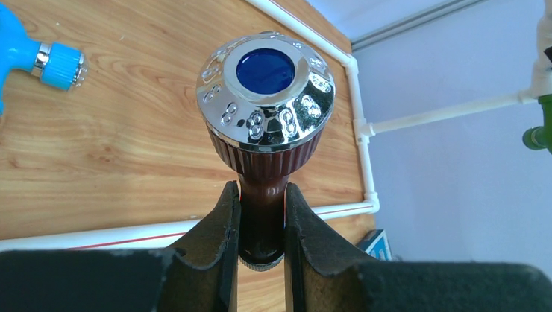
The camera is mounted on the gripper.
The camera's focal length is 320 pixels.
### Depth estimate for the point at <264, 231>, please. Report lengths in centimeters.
11.9

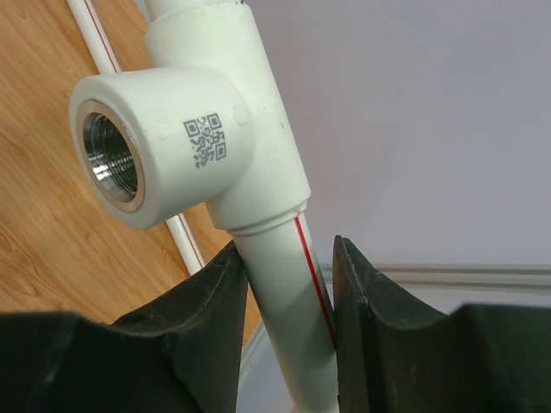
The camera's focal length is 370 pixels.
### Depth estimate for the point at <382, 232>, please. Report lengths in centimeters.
61.6

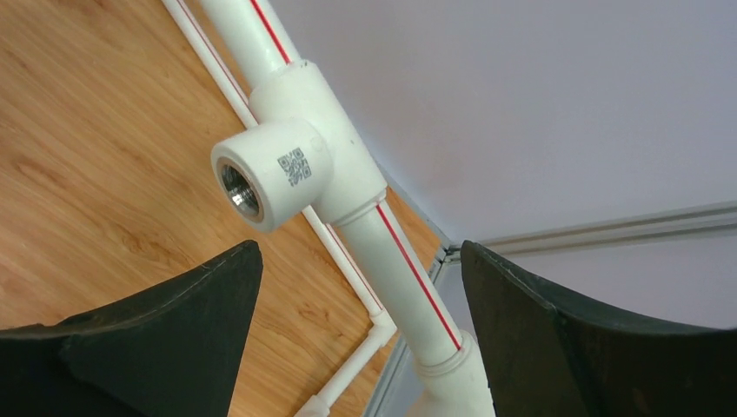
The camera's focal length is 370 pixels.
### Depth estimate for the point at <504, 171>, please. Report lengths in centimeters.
59.2

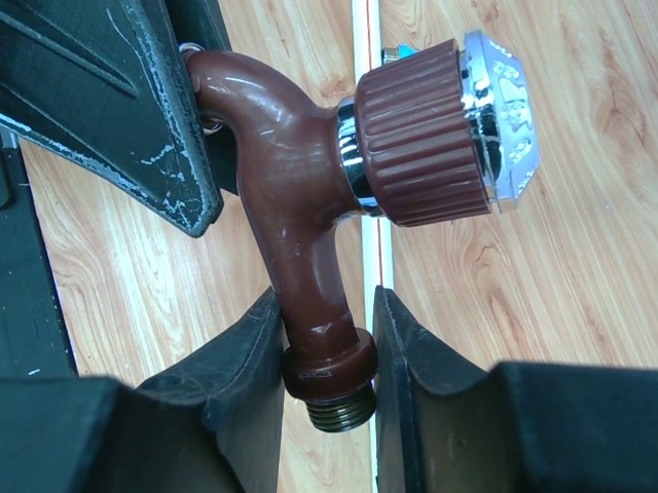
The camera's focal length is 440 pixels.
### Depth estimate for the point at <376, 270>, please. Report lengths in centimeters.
38.2

